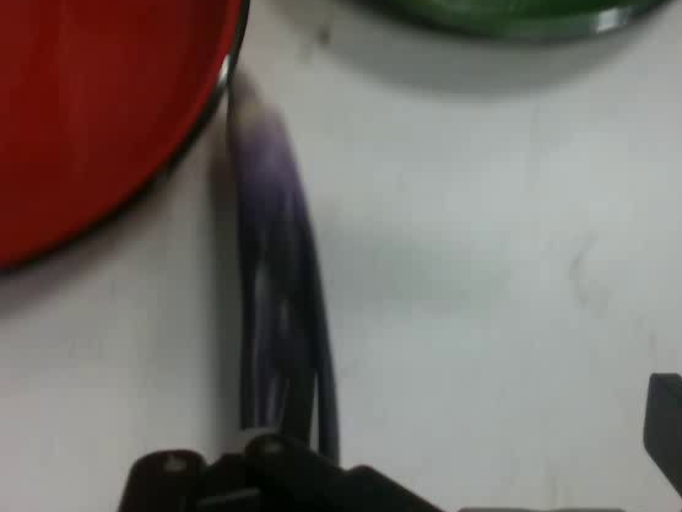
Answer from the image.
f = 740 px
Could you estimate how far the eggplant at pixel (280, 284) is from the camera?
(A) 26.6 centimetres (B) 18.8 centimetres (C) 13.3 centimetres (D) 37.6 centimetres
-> (A)
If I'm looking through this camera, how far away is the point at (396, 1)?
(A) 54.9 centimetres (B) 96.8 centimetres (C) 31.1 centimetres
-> (C)
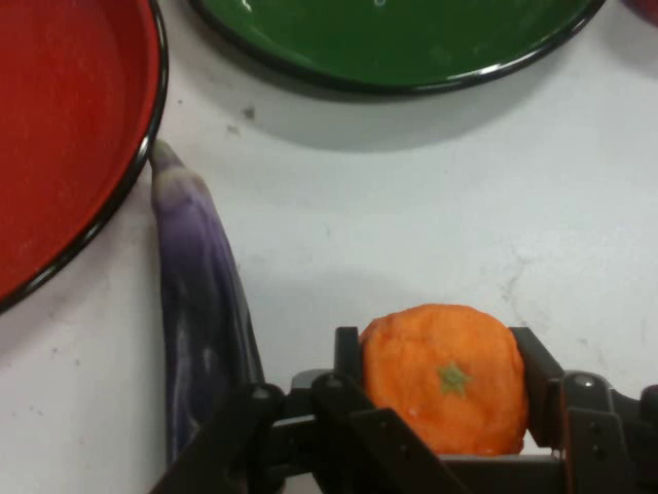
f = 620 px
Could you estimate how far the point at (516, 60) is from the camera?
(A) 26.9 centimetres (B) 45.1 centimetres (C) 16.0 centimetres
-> (A)
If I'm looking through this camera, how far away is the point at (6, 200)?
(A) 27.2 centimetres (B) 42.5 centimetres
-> (A)
